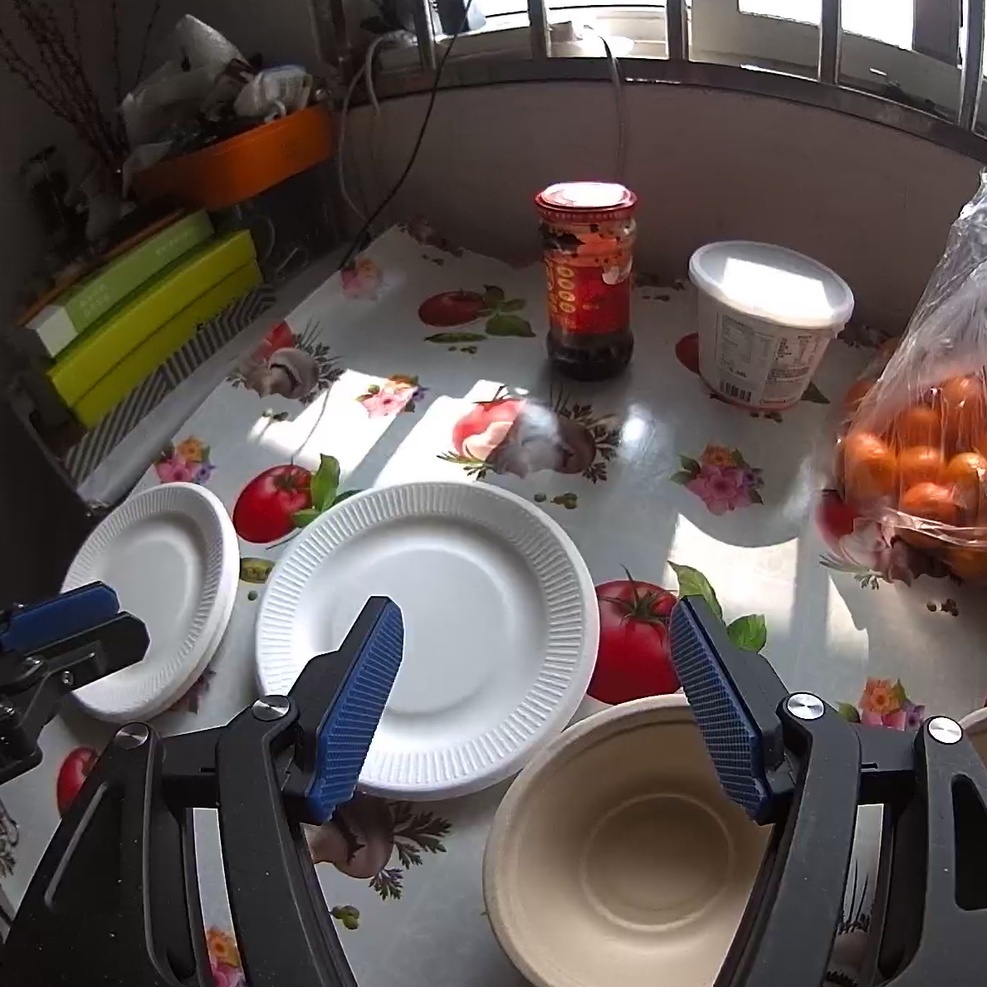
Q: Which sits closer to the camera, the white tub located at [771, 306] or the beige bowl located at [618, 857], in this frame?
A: the beige bowl
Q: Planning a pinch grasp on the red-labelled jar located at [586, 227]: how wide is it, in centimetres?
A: 5.7 centimetres
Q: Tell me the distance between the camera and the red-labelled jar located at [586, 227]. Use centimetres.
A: 28.8 centimetres
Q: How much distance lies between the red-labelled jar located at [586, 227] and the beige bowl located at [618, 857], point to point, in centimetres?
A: 33.4 centimetres
